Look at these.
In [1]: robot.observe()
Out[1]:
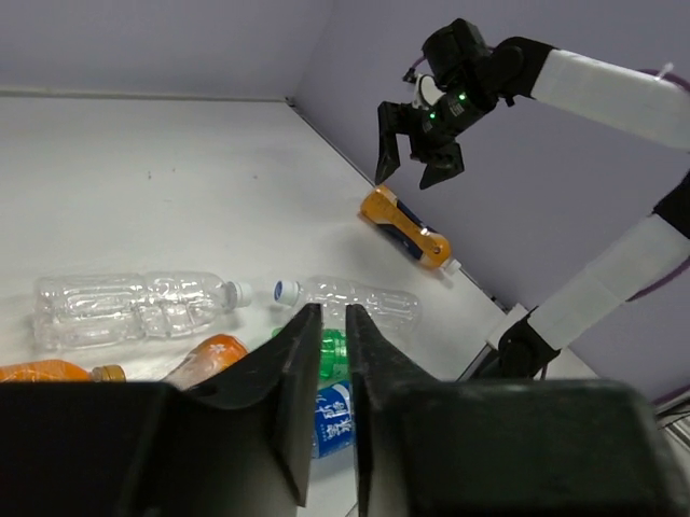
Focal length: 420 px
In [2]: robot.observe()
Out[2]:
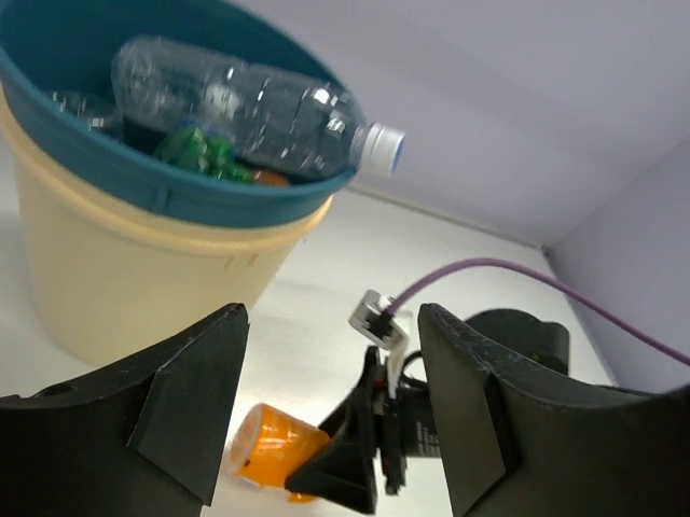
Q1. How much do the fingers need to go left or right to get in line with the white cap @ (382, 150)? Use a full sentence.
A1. Laterally, the white cap @ (382, 150) lies away from the gripper tips by 28 mm to the right.

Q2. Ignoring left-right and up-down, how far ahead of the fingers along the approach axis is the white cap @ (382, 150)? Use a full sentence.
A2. To be level with the white cap @ (382, 150), the gripper must still advance 142 mm.

